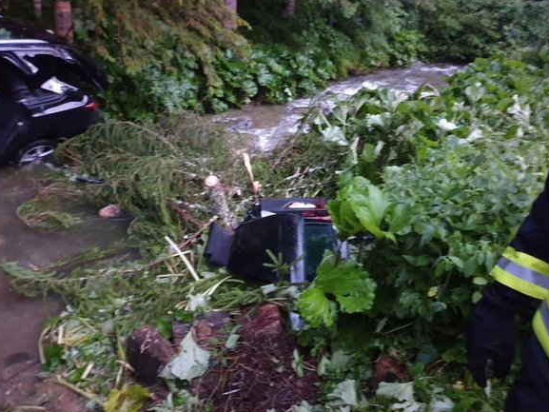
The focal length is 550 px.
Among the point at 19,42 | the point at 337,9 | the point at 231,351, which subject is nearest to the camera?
the point at 231,351

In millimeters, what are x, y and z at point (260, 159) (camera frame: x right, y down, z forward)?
(-137, -450, 5322)

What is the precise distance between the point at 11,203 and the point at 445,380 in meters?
4.19

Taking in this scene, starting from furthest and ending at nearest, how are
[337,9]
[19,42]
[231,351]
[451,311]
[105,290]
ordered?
[337,9] → [19,42] → [105,290] → [231,351] → [451,311]

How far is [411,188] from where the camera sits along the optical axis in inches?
112

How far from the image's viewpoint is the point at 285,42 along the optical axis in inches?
379

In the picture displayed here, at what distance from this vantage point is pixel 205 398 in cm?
289

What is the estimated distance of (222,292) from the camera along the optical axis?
364 cm

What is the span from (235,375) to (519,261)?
5.49 ft

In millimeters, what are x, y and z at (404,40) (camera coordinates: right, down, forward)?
(2848, -3617, 11951)

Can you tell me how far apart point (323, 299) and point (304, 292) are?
0.10 metres

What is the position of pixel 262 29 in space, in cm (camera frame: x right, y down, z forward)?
(-21, -307, 959)

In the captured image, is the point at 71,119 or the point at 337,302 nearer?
the point at 337,302

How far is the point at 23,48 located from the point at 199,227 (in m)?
2.40

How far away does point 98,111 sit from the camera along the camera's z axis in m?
5.93

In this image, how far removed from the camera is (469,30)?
489 inches

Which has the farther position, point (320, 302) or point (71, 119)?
point (71, 119)

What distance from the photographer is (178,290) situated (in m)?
3.77

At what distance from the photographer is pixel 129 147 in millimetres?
5386

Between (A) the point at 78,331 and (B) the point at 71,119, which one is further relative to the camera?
(B) the point at 71,119

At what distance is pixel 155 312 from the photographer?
353 cm

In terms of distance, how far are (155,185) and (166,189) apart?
106 millimetres

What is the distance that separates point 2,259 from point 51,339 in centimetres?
117
